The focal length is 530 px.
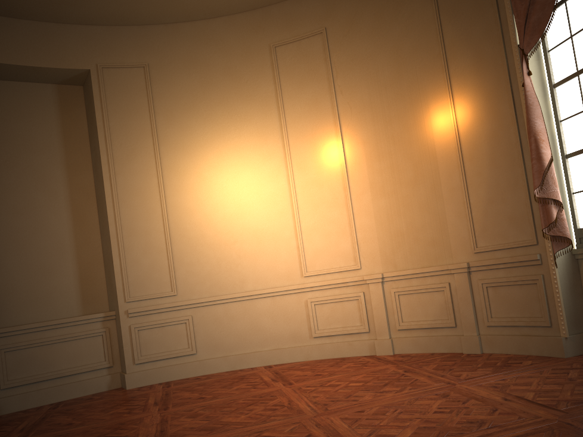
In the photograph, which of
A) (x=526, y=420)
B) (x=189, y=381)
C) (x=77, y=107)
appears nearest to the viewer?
(x=526, y=420)

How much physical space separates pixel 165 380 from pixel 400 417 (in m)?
3.54

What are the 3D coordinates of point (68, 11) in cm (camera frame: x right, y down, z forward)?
(-247, -230, 614)

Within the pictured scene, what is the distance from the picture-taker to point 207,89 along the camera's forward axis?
21.6ft

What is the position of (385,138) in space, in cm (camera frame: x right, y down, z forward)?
(103, -87, 575)

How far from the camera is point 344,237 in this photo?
6.01 metres

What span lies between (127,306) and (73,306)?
74cm

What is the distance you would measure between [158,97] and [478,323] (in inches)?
177

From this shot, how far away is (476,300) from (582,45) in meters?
2.40

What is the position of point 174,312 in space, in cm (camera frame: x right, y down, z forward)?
(-137, 111, 624)

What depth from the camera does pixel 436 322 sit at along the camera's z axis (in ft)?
17.6

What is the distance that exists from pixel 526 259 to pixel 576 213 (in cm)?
56

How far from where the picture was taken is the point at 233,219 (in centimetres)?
639

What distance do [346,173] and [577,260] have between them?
2.58 m

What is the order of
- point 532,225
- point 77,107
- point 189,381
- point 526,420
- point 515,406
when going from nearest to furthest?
point 526,420 < point 515,406 < point 532,225 < point 189,381 < point 77,107

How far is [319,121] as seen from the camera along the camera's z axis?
6195 mm

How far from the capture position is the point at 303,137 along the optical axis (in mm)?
6266

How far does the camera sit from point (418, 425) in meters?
3.11

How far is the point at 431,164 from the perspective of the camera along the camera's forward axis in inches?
212

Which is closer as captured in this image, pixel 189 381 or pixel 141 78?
pixel 189 381

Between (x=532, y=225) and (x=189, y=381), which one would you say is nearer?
(x=532, y=225)

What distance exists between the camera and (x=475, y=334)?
5.00 m

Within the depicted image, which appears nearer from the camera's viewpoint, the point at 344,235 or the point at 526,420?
the point at 526,420
